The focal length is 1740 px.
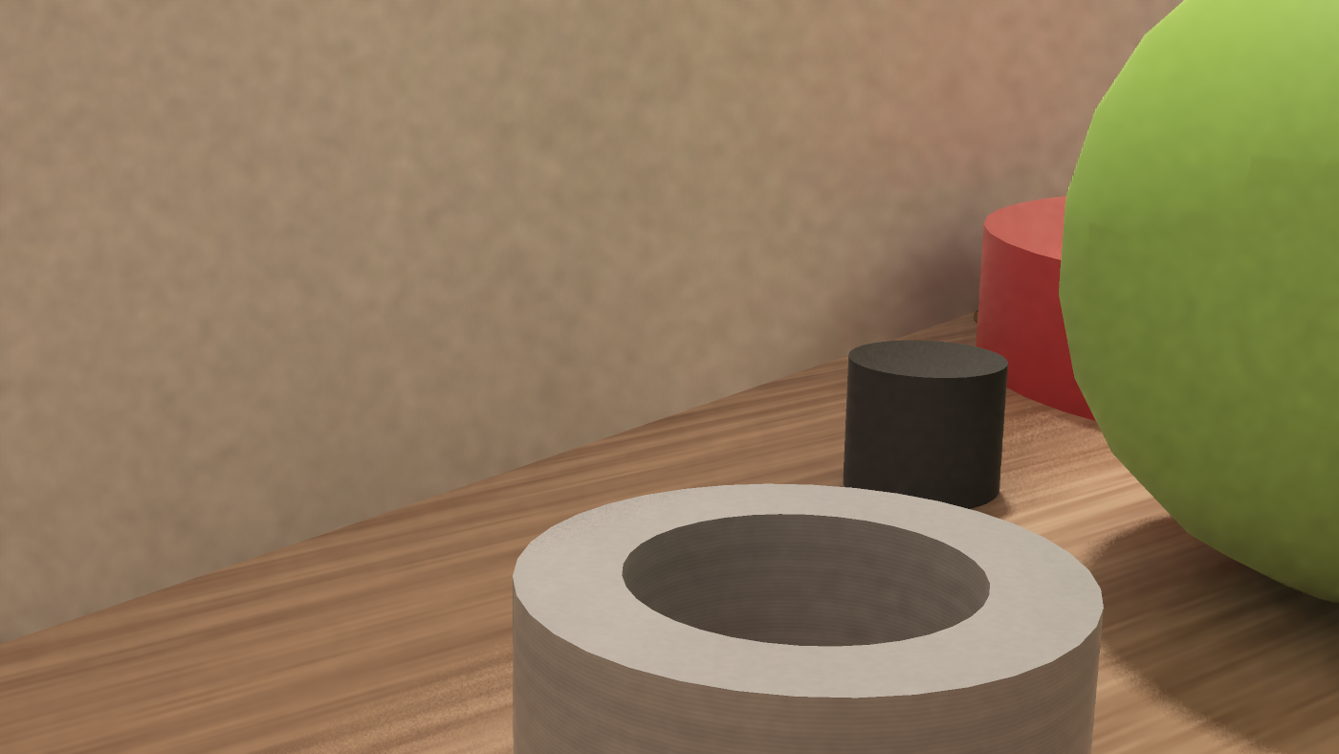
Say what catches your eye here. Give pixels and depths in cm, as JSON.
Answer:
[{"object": "cap", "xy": [926, 420], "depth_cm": 22.5}]

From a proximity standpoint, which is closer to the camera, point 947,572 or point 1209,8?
point 947,572

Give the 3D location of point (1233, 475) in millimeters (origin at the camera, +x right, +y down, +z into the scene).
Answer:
(57, 10, 177)

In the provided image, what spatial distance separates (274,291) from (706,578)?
6.8cm

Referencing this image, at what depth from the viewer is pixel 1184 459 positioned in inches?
7.17

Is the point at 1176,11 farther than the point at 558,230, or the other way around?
the point at 558,230

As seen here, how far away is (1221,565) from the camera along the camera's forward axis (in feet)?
0.69

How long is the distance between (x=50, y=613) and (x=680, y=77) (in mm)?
122

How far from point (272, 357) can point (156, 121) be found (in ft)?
0.10

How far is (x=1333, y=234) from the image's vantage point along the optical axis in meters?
0.16

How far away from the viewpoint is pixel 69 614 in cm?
18.7

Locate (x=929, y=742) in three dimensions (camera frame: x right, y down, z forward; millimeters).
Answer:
(19, 27, 129)

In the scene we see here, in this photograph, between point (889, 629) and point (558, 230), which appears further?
point (558, 230)

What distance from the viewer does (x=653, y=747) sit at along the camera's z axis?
13.2 cm

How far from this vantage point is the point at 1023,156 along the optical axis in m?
0.36

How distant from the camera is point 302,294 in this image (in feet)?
0.68

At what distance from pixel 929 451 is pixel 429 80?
0.261 ft

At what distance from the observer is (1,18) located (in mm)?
170
